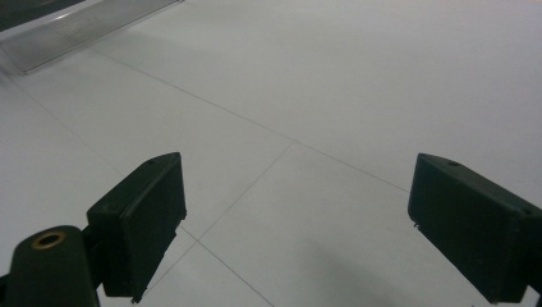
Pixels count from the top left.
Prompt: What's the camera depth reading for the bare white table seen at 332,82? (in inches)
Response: 9.5 in

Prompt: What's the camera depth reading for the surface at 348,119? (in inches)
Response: 8.2 in

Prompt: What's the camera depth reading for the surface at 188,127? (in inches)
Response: 8.9 in

